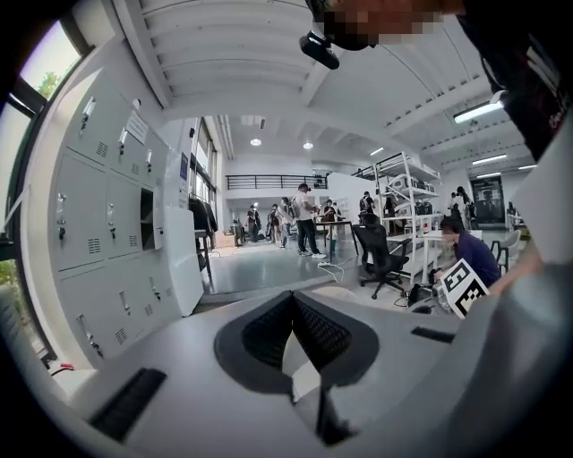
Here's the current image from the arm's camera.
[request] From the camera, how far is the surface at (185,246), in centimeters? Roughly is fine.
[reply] about 115 centimeters
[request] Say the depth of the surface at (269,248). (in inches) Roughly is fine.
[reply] about 165 inches
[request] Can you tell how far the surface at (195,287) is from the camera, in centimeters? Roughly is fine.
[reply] about 119 centimeters
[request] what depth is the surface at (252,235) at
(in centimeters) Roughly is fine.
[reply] about 539 centimeters
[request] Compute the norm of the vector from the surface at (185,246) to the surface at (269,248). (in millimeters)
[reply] about 3099 millimeters
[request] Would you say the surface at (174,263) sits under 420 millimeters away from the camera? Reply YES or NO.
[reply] NO
